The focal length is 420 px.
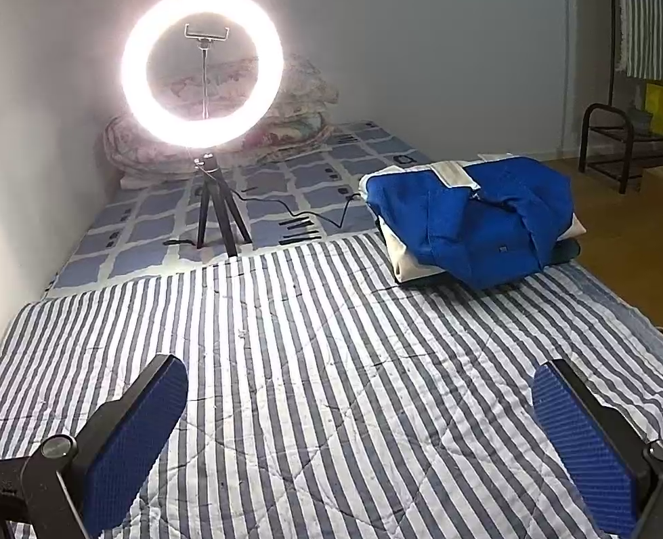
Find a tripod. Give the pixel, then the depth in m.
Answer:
[225,219], 0.772 m

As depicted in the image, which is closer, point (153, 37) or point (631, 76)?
point (153, 37)

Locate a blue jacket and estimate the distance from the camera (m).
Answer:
(480,217), 0.570 m

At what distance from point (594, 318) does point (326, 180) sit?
773mm

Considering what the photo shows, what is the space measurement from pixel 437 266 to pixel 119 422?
0.510m

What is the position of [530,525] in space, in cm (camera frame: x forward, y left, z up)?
(28.1, -16.7, -22.6)

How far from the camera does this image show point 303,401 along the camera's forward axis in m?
0.447

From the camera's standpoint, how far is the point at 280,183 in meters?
1.108

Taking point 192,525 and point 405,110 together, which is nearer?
point 192,525

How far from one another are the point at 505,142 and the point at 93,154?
1.861m

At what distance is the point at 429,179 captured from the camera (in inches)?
25.27

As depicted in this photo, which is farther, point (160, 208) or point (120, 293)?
point (160, 208)

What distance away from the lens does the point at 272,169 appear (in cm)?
121.7

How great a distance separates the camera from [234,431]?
0.414 meters

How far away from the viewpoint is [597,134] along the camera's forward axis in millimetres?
1752

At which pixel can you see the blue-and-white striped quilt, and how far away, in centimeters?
(328, 396), 45.1 centimeters

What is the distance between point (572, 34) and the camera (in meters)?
1.686

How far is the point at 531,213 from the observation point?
21.93 inches

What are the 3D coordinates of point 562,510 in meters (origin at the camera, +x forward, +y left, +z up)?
(0.282, -0.199, -0.219)

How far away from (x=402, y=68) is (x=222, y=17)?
134.1cm
